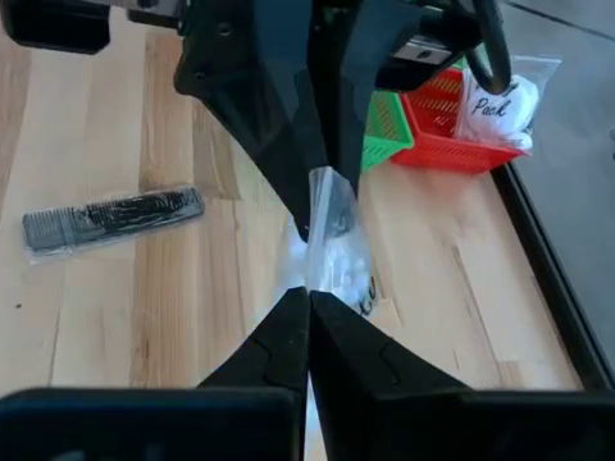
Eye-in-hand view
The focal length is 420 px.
If a scanner bar swept this photo starting at its right side, which would it pass over later, the comb at pixel (60, 229) or the white plastic-wrapped packet at pixel (493, 123)?
Answer:
the comb
To centre the white plastic-wrapped packet at pixel (493, 123) in the photo, should the white plastic-wrapped packet at pixel (493, 123) be slid right or left, as seen from the camera?
Answer:
left
If the white plastic-wrapped packet at pixel (493, 123) were moved to exactly where the comb at pixel (60, 229) is, would it look smaller in the photo?
Answer:
no
A curtain is raised over the photo from its bottom edge. Which of the comb at pixel (60, 229) or the white plastic-wrapped packet at pixel (493, 123) gets covered first?
Answer:
the comb
Suppose someone insists the white plastic-wrapped packet at pixel (493, 123) is not closer to the camera than the comb at pixel (60, 229). Are they wrong or right?
Answer:
right
